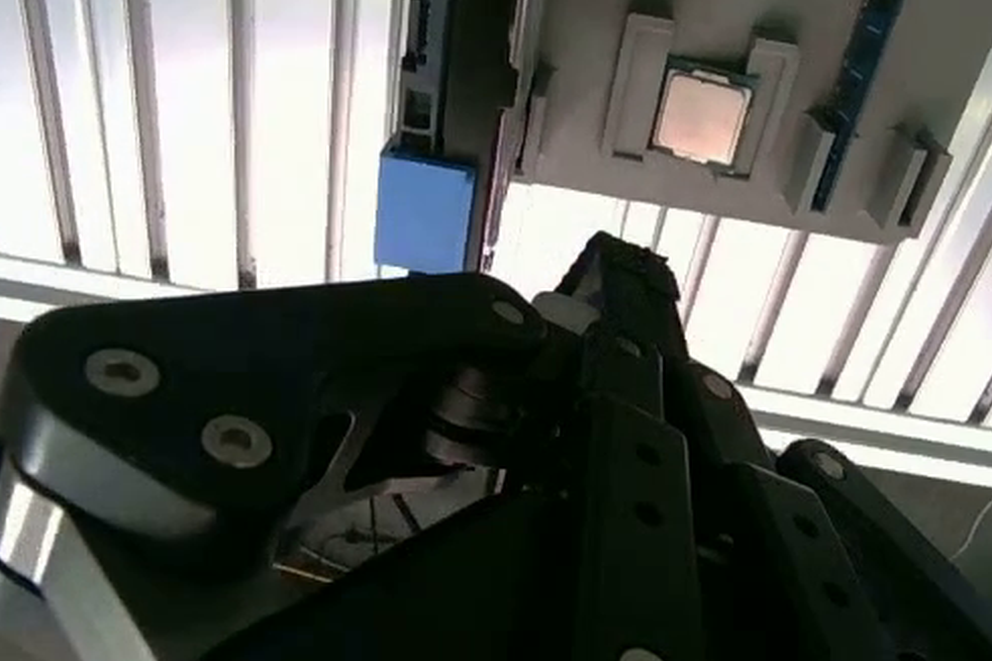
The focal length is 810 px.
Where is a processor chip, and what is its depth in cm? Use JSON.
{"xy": [704, 106], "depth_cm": 30.3}
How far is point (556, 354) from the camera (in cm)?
11.7
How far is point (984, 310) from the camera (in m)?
0.367
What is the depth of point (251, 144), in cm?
33.7
